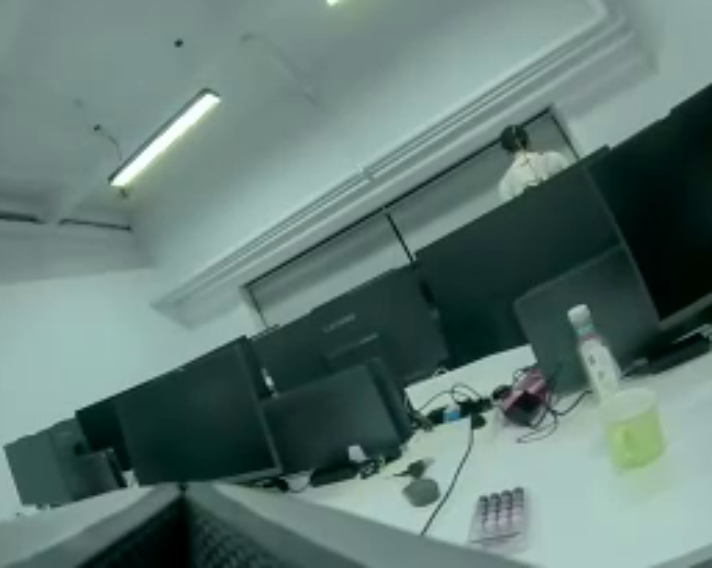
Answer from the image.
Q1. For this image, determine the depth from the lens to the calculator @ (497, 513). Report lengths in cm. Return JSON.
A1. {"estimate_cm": 62.4}

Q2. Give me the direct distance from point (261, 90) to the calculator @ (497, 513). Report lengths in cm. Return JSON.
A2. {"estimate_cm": 382.7}

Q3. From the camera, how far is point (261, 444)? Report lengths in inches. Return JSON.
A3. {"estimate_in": 36.6}

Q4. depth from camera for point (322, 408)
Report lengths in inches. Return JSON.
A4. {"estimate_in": 44.7}

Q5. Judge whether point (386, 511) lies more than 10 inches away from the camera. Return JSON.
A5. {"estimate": true}

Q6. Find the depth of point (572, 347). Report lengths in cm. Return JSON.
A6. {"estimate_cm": 94.8}

